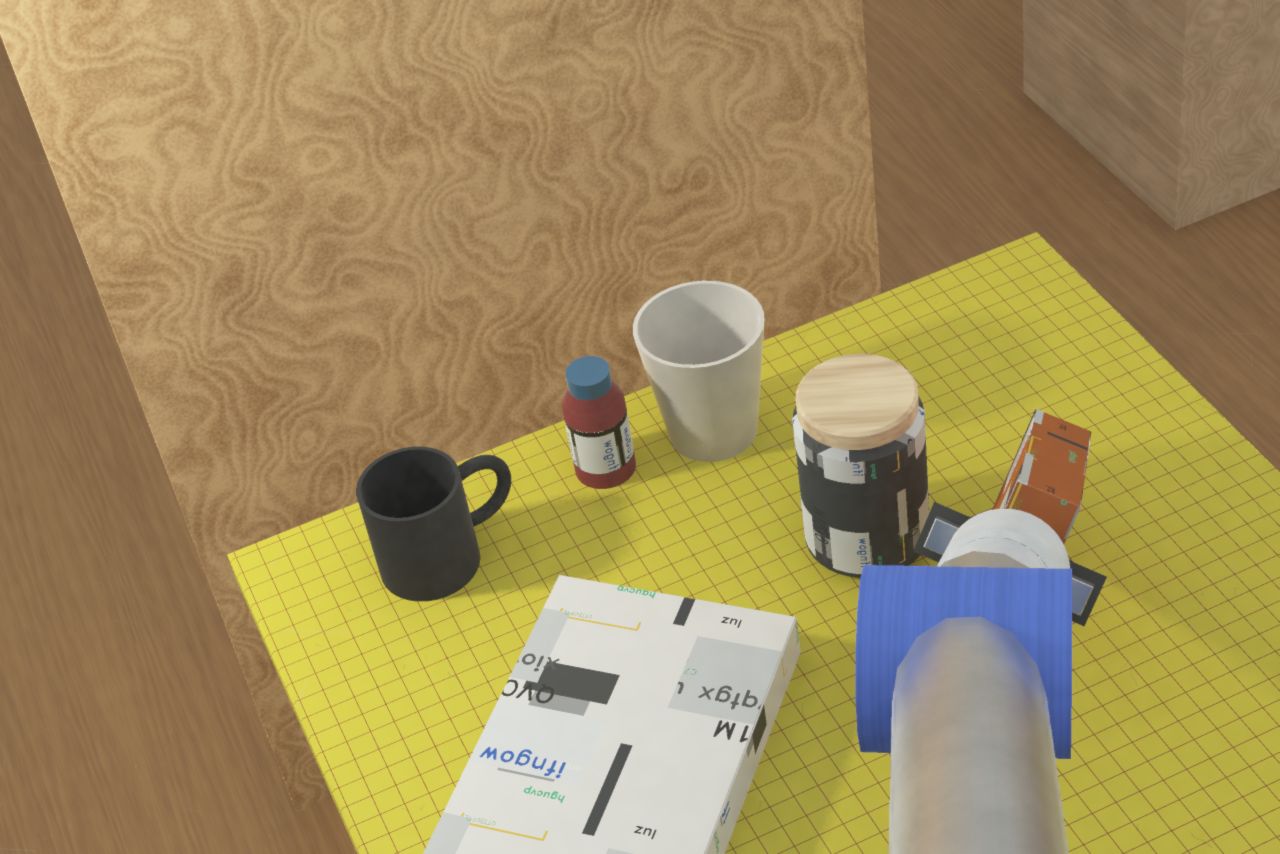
How far into the scene is the mug at <435, 536>, counting from the camera?
A) 10.2 feet
B) 4.7 feet
C) 22.0 feet
B
Give me the depth of the jar at <861, 463>.
A) 2.3 feet
B) 17.3 feet
C) 8.8 feet
D) 4.5 feet
D
I'd like to know which is nearer the camera: the point at <775, 324> or the cup at <707, 393>.
A) the cup at <707, 393>
B) the point at <775, 324>
A
Tell me how far it is between the jar at <861, 463> and the bottle at <597, 425>.
A) 0.2 feet
B) 1.4 feet
C) 0.3 feet
D) 0.7 feet
D
